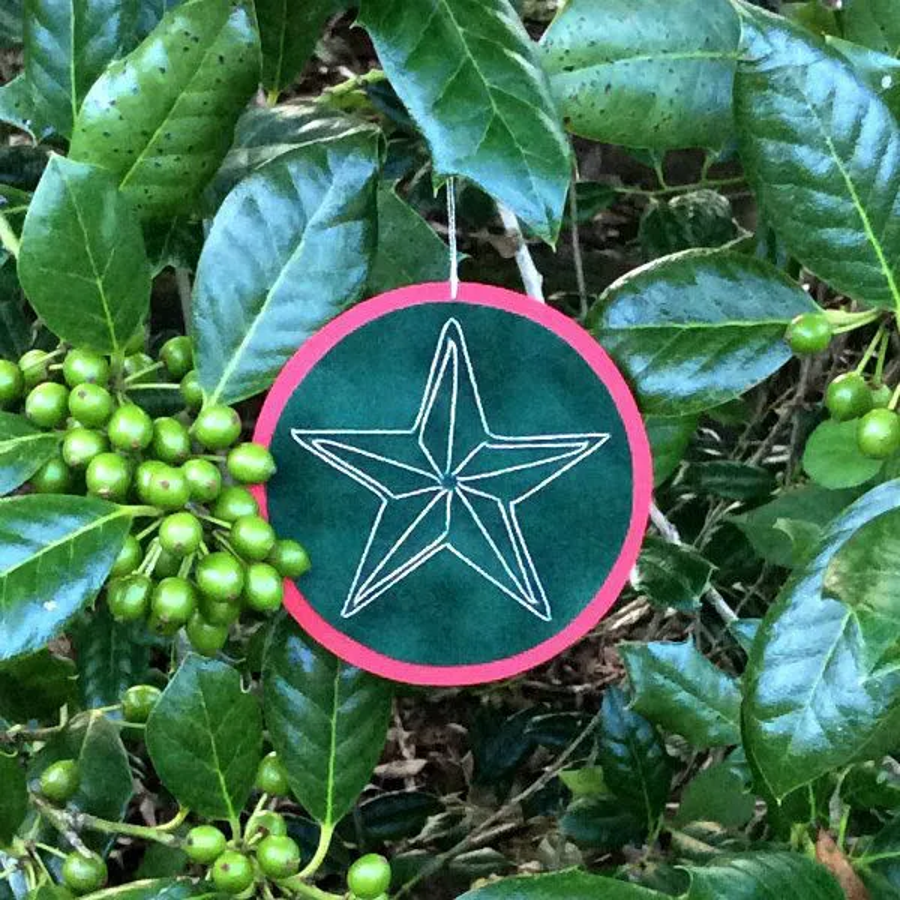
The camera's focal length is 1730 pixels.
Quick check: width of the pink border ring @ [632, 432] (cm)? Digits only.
7.8
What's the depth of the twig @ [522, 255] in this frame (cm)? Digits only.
39.9
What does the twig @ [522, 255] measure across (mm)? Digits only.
3
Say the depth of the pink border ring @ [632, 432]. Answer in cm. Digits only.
34.4
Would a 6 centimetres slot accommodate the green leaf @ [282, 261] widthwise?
Yes.
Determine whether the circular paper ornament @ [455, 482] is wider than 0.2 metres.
No.
